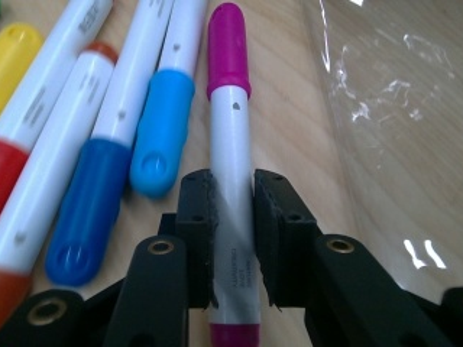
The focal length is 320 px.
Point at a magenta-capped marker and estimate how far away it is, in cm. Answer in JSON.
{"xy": [229, 71], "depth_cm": 10.6}
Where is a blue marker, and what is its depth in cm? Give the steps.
Pixel: (162, 126)
Edges: (150, 92), (190, 102)
Size in the image = √((190 - 150)² + (102 - 92)²) = 41 px
Actual size ≈ 1.5 cm
Distance = focal length × actual size / size in the image = 320 × 1.5 / 41 = 11.7 cm
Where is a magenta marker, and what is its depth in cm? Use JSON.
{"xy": [235, 314], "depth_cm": 8.1}
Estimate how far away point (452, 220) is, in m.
0.121
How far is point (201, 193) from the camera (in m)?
0.081
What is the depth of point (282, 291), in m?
0.073
